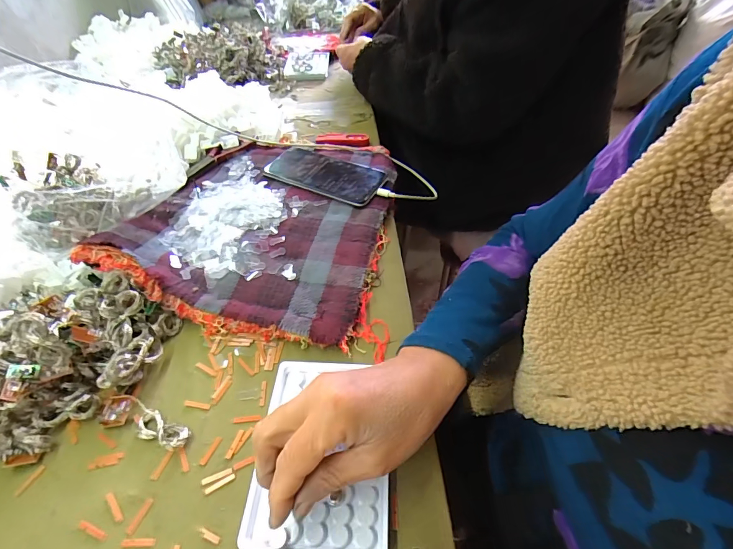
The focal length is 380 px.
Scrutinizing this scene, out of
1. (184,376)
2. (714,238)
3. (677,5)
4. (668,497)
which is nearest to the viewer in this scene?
(714,238)

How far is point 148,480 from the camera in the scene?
0.925ft

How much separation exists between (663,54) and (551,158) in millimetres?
1850

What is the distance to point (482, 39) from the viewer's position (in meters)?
0.54

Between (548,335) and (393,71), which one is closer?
(548,335)

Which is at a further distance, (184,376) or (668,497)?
(184,376)

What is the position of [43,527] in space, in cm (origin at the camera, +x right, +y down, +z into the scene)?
(-22.3, 17.4, 26.5)

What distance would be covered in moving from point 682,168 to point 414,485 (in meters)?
0.25

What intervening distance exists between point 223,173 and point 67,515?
403 millimetres

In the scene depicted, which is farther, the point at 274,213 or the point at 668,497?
the point at 274,213

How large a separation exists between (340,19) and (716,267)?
1.23 metres

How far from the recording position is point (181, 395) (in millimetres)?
326

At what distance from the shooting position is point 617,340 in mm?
230

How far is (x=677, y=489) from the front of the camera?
0.704 feet

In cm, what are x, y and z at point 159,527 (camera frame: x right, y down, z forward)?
(-14.1, 17.1, 26.3)

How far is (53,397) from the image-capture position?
0.32 m

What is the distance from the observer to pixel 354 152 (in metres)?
0.55

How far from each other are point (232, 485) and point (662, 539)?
0.26m

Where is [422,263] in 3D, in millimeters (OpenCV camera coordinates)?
(201, -46, 1408)

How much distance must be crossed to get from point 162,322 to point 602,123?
767 mm

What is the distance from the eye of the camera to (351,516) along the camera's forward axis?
0.26 metres

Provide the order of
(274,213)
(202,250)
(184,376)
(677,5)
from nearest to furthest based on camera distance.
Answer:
(184,376), (202,250), (274,213), (677,5)

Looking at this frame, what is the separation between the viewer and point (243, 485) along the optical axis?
0.910 ft
